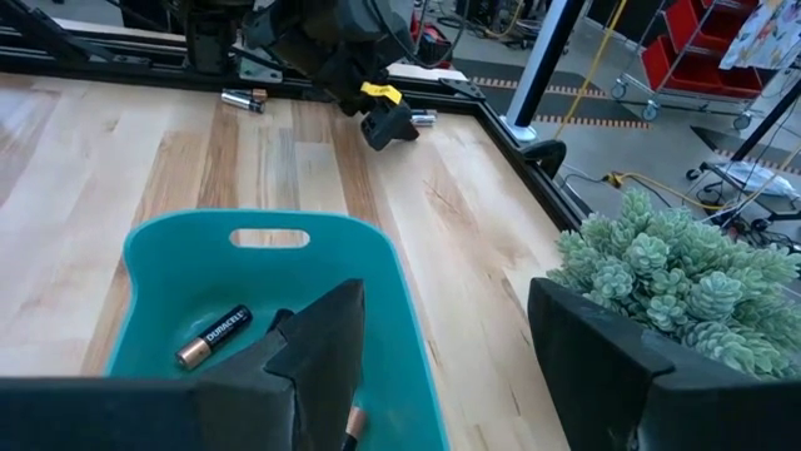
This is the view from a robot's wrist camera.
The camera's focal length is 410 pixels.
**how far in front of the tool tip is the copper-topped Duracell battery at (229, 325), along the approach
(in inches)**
4.7 in.

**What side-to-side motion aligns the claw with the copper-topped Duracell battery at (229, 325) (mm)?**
122 mm left.

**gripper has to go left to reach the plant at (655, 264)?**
No.

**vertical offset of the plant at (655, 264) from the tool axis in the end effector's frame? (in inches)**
1.5 in down.

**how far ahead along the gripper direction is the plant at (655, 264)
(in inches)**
3.8 in.

